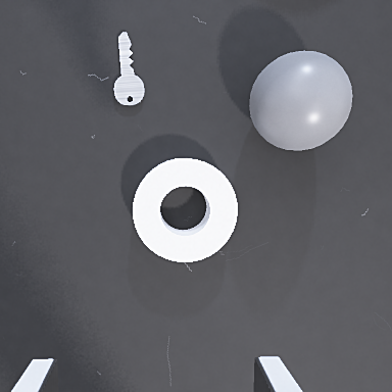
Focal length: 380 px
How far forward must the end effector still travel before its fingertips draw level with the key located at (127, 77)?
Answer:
0.135 meters
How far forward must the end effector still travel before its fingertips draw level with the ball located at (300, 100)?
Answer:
0.082 meters
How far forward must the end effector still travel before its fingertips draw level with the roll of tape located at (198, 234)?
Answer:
0.118 meters
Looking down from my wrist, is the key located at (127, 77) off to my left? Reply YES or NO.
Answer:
YES
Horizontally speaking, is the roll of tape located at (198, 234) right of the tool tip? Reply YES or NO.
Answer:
YES
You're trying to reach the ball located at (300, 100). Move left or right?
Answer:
Right
